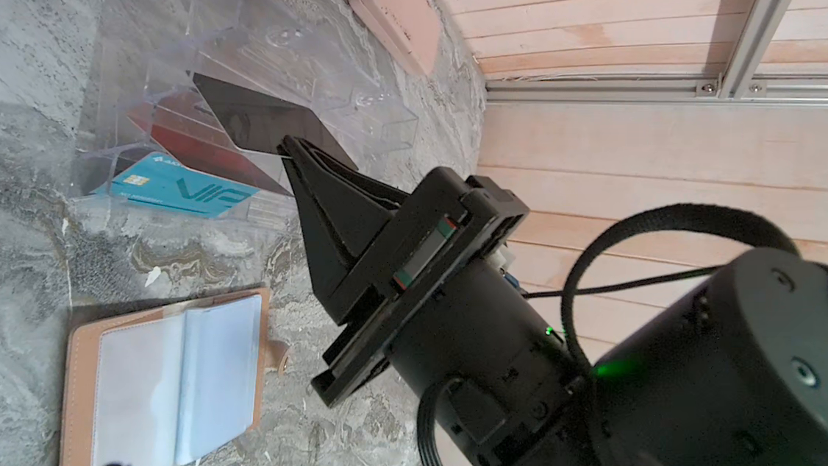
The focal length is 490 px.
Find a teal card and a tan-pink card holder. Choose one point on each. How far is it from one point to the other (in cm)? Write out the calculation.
Teal card: pixel (181, 190), depth ≈ 28.2 cm
Tan-pink card holder: pixel (167, 381), depth ≈ 30.1 cm
Difference across the image ≈ 11.0 cm
Depth difference = 30.1 − 28.2 = 1.9 cm
Distance = √(difference across the image² + depth difference²) = √(11.0² + 1.9²) = 11.2 cm
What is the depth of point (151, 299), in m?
0.300
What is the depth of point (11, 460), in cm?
23.7
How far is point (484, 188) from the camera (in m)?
0.170
